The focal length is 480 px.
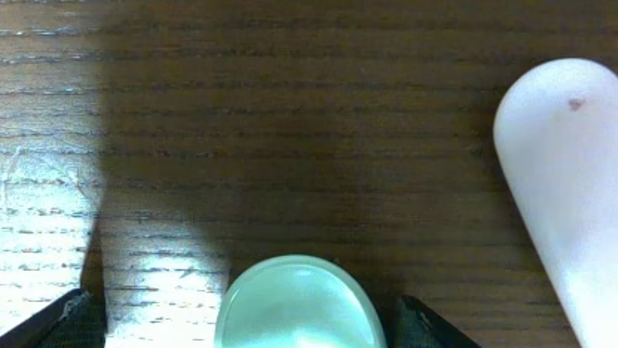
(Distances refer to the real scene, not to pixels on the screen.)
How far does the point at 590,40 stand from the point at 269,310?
0.233 feet

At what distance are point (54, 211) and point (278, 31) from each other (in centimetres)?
5.3

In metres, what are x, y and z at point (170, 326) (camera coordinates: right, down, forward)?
(-0.028, 0.031, 0.095)

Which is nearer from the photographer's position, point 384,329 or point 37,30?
point 37,30

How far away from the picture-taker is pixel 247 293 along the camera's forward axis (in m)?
0.085

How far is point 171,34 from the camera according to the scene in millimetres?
78

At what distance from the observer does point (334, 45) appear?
0.268 ft

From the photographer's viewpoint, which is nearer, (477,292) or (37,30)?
(37,30)

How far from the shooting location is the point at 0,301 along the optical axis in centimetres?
8.9

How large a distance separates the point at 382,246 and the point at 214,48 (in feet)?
0.157

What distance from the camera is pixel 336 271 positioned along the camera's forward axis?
0.284ft

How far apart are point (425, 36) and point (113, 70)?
2.09 inches

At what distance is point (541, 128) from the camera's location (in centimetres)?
8.5

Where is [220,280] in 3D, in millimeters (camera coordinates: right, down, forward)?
(-17, 21, 93)

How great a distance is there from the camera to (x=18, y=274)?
0.088 meters

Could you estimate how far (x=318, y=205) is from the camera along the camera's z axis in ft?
0.297

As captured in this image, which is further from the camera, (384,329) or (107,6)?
(384,329)

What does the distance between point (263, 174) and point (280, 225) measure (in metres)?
0.010

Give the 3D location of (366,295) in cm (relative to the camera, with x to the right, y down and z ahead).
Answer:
(1.0, 2.2, 8.9)

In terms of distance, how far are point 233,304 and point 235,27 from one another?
1.90 inches

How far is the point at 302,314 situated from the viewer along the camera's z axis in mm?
86
